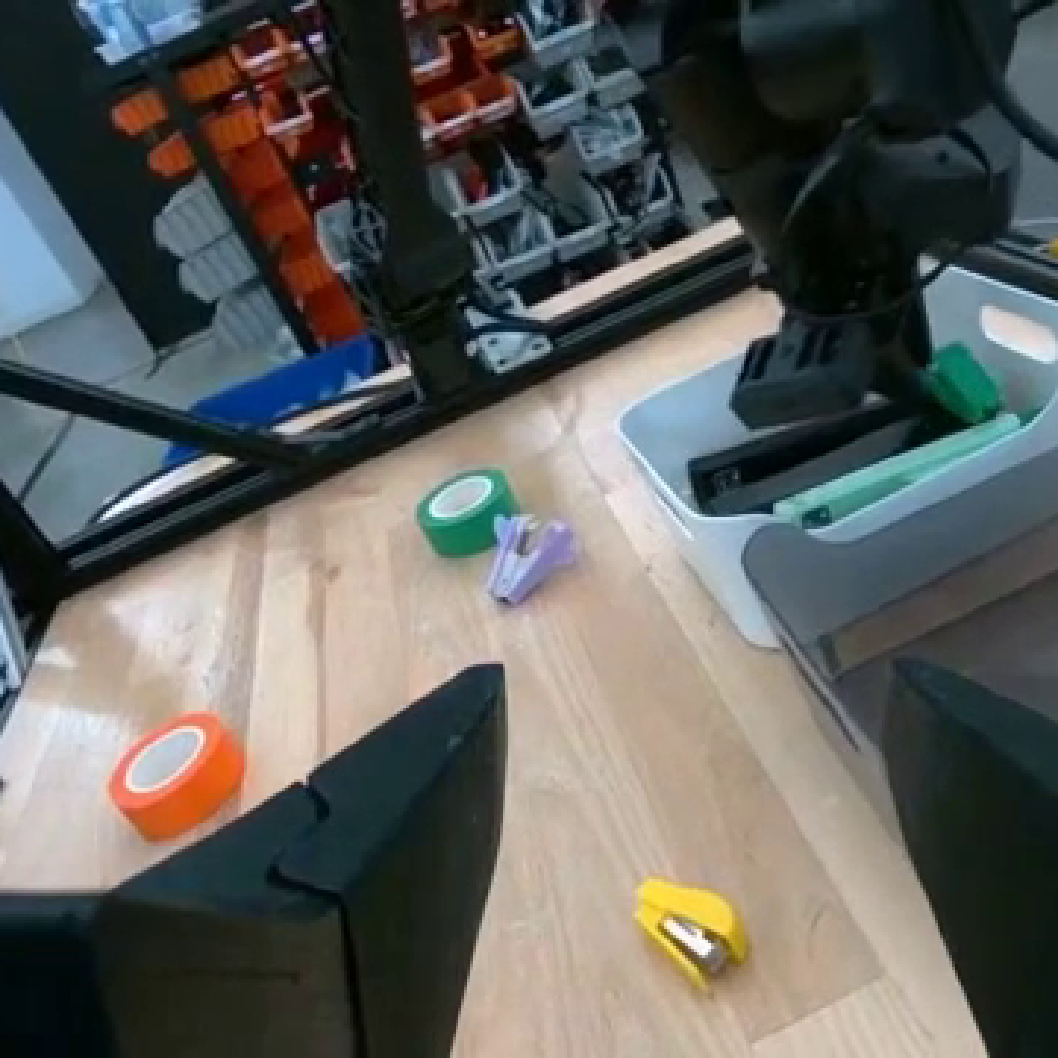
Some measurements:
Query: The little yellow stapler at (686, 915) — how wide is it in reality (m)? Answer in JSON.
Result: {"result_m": 0.025}
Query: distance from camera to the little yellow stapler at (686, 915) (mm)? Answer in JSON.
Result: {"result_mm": 314}
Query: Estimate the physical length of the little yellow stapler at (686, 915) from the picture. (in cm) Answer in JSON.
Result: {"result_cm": 3.9}
